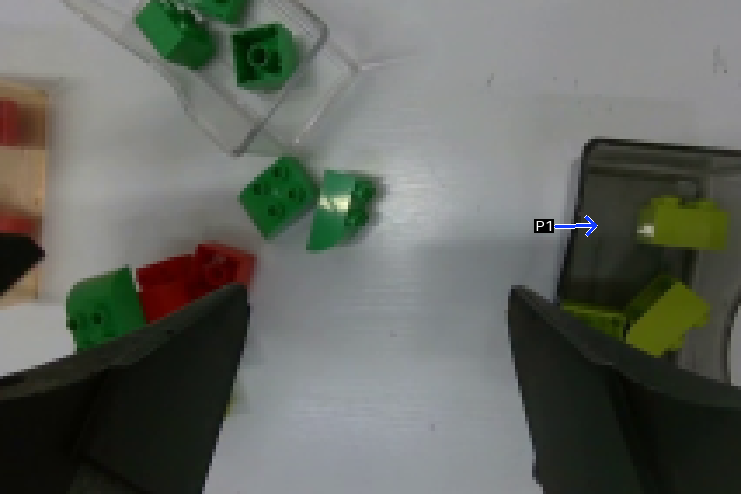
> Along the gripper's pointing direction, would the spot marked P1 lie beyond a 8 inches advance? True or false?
False.
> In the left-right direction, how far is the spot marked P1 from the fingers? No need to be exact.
5 inches right.
